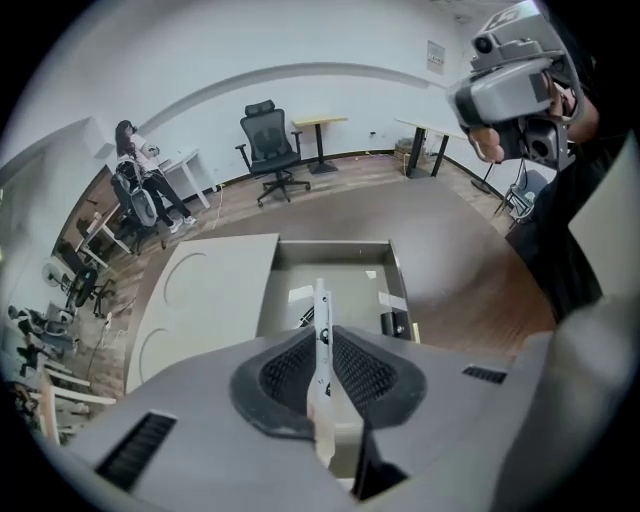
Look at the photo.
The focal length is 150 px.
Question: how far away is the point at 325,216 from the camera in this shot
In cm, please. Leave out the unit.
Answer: 27.0

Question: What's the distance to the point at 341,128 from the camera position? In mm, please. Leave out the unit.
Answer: 1914

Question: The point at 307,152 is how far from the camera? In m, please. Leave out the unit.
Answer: 2.078

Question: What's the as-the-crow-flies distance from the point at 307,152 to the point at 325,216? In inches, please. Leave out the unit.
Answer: 93.7

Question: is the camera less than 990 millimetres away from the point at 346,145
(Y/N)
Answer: N.

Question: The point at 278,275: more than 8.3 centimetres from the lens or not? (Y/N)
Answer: Y.

